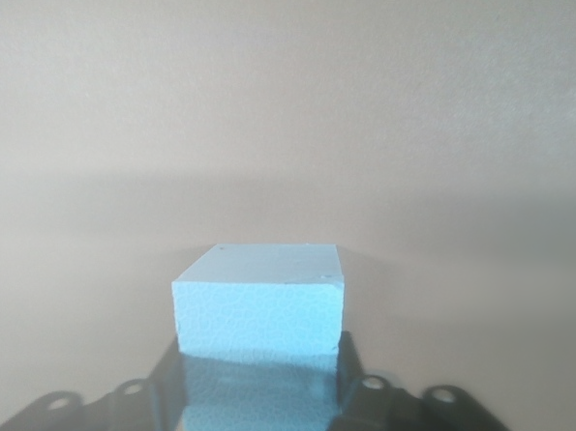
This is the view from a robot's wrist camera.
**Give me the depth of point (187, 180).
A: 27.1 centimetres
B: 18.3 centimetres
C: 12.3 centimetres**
B: 18.3 centimetres

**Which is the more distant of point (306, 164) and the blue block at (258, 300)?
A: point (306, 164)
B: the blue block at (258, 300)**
A: point (306, 164)

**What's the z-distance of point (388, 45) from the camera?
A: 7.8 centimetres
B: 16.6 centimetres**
B: 16.6 centimetres

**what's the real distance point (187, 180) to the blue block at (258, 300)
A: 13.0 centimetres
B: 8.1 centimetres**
B: 8.1 centimetres

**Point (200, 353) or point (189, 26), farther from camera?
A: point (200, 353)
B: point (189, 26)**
B: point (189, 26)

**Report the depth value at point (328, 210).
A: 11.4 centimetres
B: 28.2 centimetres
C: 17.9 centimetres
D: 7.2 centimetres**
C: 17.9 centimetres

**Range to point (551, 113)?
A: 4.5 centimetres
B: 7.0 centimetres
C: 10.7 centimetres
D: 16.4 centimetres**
D: 16.4 centimetres

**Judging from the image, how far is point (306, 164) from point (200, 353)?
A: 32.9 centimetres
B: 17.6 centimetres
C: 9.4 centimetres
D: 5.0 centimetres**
C: 9.4 centimetres

